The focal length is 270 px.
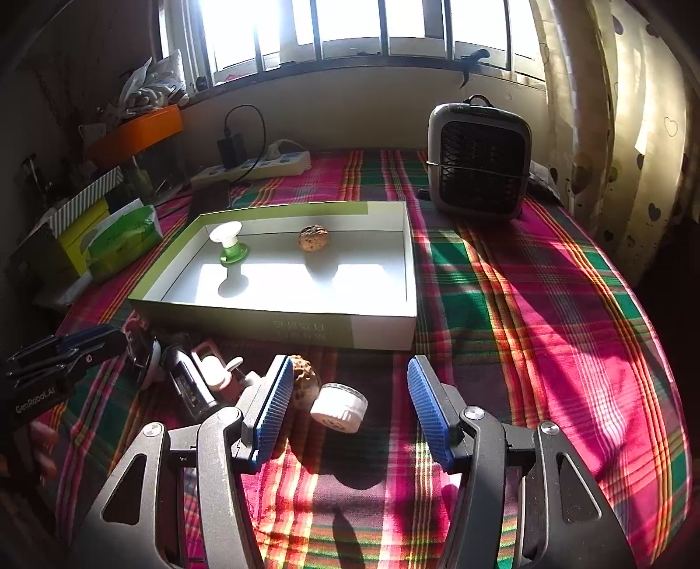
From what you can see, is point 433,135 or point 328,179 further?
point 328,179

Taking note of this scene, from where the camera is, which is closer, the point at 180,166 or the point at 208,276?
the point at 208,276

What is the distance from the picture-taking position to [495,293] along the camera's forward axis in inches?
8.00

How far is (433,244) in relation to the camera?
26.0 cm

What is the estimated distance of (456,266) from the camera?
0.761 feet

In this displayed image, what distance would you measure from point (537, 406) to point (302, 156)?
497 mm

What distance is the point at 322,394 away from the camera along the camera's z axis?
0.14 meters

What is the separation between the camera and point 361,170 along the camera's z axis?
0.44 meters

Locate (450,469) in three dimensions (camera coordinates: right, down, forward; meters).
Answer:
(0.030, 0.051, 0.062)

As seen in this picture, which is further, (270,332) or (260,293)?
(260,293)

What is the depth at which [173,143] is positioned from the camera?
497 mm

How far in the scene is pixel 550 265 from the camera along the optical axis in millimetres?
223

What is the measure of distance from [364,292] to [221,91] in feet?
2.04

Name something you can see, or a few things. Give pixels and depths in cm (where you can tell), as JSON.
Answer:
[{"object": "white tray", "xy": [280, 321], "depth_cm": 16.7}, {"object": "window", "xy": [350, 26]}]

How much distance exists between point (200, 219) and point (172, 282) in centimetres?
9.0

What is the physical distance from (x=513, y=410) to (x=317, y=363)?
0.13 m

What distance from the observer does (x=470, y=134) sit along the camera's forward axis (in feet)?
0.73

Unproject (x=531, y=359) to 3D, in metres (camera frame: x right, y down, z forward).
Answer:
(0.131, 0.047, 0.156)
